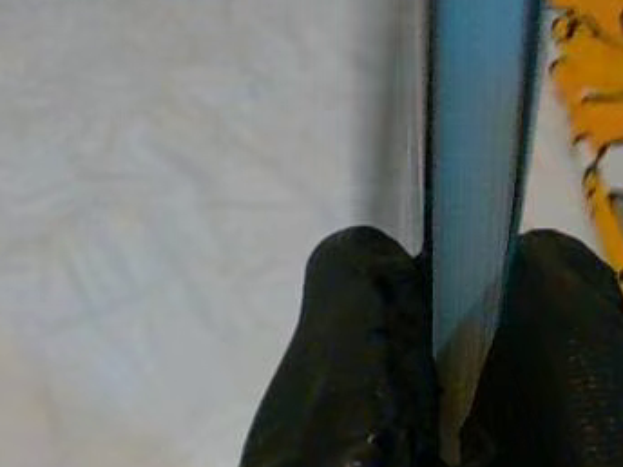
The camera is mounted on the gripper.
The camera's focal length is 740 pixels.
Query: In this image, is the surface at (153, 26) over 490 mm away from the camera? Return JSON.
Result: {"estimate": true}
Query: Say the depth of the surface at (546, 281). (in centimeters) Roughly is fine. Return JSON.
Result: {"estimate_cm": 7}
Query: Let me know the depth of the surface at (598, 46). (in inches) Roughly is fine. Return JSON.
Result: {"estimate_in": 23}
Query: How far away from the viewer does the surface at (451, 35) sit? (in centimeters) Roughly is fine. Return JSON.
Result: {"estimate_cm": 6}
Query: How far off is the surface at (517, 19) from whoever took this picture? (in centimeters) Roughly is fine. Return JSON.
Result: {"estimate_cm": 6}
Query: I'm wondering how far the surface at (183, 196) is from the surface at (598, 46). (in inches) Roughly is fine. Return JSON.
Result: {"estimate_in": 14}
